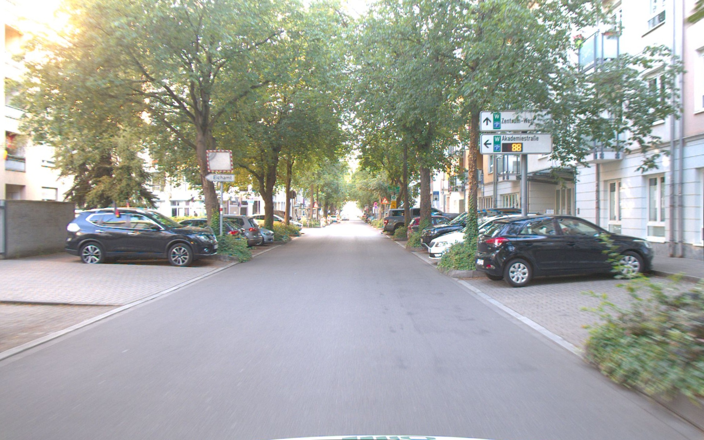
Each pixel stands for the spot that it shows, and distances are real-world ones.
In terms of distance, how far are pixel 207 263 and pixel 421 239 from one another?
9.51m

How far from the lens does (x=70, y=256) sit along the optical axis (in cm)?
2119

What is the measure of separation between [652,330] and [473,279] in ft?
29.6

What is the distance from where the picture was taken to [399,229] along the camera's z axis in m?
38.0

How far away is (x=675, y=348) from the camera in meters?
5.31

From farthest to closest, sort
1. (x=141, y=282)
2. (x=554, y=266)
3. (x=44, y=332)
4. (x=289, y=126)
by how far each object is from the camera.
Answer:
(x=289, y=126) → (x=141, y=282) → (x=554, y=266) → (x=44, y=332)

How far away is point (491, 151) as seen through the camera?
50.2 feet

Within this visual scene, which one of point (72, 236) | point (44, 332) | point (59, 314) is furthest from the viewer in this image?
point (72, 236)

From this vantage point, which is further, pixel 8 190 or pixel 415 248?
pixel 8 190

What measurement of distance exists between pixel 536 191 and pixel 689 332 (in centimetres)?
2630

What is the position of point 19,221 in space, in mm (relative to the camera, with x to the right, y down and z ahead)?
(-10851, 157, 19026)

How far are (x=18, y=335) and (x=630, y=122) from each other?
13449mm

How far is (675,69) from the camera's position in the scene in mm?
13688

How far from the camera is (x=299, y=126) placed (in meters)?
29.6

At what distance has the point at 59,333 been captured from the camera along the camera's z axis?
8150 millimetres

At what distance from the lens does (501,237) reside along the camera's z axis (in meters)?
13.2

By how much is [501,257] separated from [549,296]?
71.9 inches

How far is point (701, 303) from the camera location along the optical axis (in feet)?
18.7

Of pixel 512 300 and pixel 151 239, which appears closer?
pixel 512 300

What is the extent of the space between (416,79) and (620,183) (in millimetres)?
10306

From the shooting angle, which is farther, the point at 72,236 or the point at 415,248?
the point at 415,248

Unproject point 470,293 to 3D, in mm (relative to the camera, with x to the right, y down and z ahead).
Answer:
(2348, 1518, 12317)

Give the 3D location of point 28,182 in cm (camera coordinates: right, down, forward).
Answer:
(-1929, -191, 3472)
